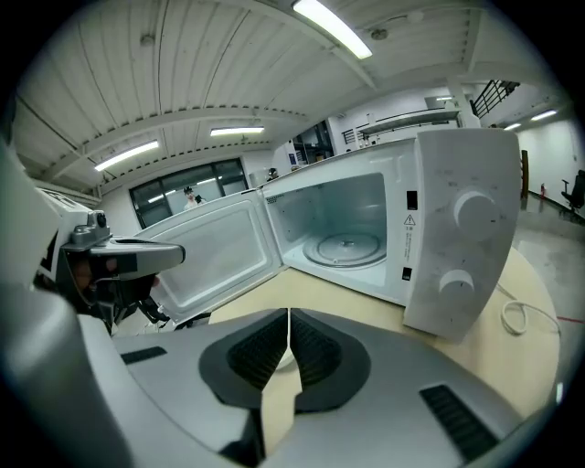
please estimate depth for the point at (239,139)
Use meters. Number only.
3.356

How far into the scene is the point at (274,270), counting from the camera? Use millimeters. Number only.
413

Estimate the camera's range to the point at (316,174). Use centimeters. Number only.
20.3

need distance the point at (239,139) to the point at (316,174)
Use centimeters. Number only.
452.5

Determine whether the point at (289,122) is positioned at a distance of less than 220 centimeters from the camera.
No.

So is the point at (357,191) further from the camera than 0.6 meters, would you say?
No.

